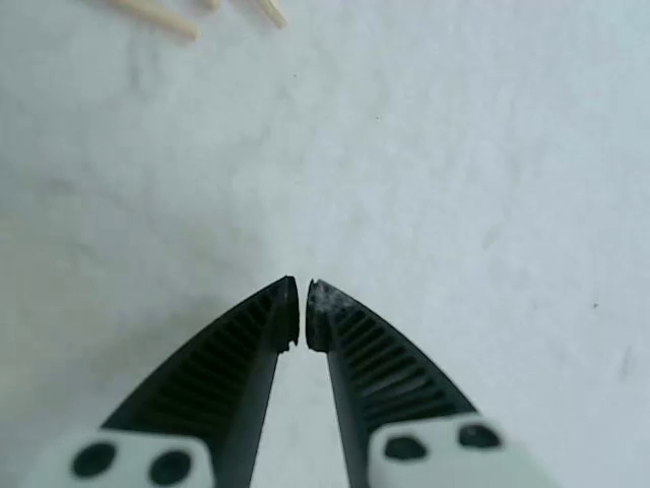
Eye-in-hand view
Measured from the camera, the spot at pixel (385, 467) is 0.072m away.
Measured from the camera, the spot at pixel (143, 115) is 0.153m away.
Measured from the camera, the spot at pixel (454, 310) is 0.209m away.
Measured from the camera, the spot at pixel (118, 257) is 0.150m away.
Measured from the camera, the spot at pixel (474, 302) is 0.214m away.
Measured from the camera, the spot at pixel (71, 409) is 0.144m away.
